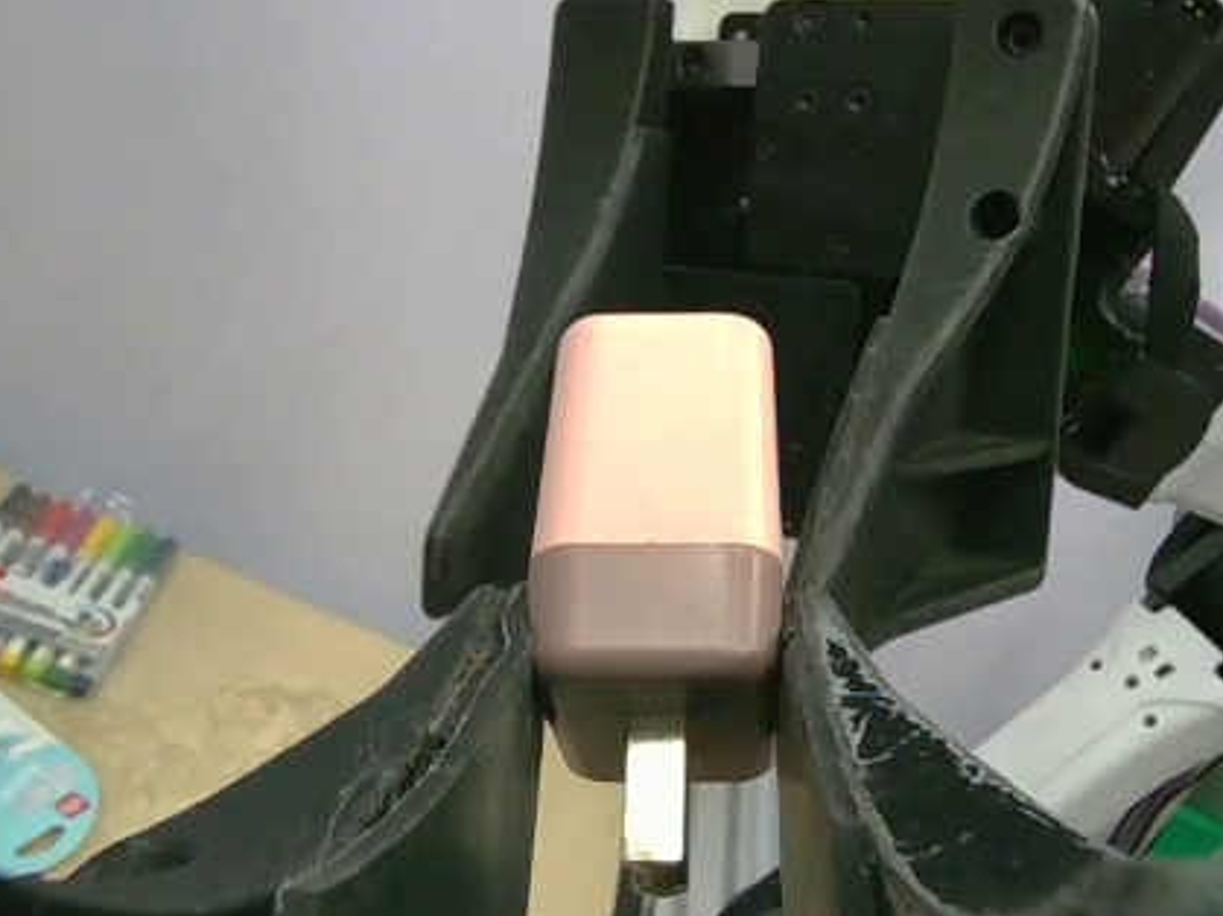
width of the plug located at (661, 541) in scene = 2.6 cm
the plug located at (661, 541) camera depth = 12.9 cm
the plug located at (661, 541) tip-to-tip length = 6.3 cm
